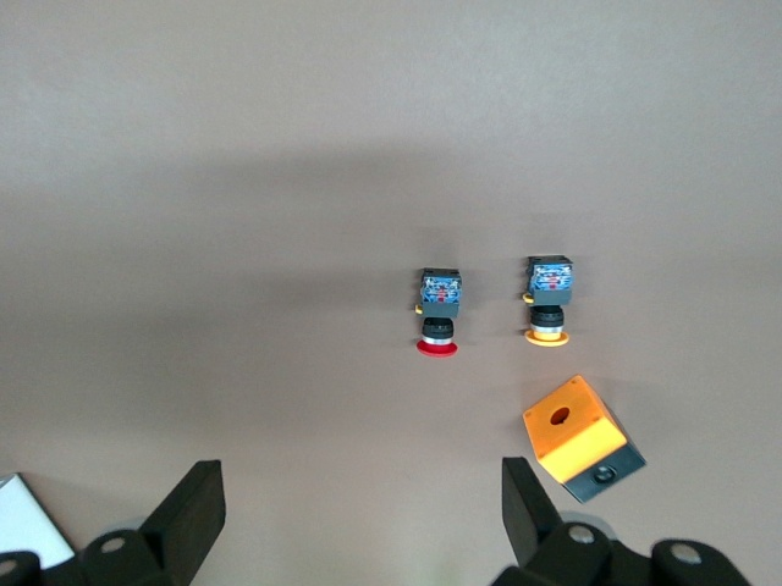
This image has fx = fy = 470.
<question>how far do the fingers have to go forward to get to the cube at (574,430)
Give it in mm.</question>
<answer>About 236 mm.</answer>
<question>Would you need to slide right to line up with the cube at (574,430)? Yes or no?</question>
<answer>Yes.</answer>
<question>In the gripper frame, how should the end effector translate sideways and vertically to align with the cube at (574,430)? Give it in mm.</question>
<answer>Aligning the claw with the cube at (574,430) in gripper coordinates takes 171 mm right and 86 mm down.</answer>
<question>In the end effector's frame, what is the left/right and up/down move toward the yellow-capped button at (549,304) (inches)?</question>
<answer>Move the gripper 5.9 in right and 0.9 in up.</answer>
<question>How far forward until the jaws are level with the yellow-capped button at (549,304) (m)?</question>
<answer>Around 0.251 m forward.</answer>
